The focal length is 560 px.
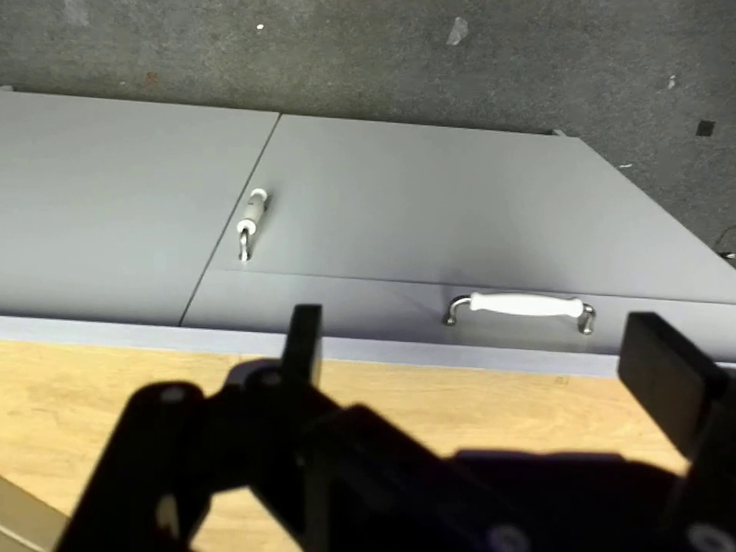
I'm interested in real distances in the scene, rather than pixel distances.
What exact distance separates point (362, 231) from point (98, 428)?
0.360 meters

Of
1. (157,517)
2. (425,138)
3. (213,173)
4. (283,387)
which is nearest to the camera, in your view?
(157,517)

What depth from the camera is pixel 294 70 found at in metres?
1.237

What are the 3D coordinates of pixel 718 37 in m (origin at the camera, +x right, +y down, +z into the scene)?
(0.778, -0.531, 1.270)

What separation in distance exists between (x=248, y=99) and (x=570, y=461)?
1281 millimetres

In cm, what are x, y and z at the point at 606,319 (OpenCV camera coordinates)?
(23.6, 4.3, 56.5)

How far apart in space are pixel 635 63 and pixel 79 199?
46.98 inches

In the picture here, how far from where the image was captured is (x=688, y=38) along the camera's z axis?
1.267 m

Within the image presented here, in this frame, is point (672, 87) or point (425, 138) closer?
point (425, 138)

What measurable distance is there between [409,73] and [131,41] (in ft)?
1.993

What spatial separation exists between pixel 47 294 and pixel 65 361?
10.7 cm

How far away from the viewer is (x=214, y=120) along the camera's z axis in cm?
106.6

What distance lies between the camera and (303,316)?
0.147 metres

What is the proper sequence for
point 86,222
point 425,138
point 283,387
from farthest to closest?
1. point 425,138
2. point 86,222
3. point 283,387

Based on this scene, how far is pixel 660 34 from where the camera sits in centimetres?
125.7

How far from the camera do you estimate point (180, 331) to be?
0.445 metres

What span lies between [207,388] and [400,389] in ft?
0.505

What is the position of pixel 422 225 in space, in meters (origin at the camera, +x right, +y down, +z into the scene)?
(0.070, -0.064, 0.723)

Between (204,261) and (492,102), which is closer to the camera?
(204,261)

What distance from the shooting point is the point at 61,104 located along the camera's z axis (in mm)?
1063

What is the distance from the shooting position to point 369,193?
0.804 meters

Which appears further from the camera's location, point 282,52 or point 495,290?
point 282,52

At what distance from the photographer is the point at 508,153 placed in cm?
106.3
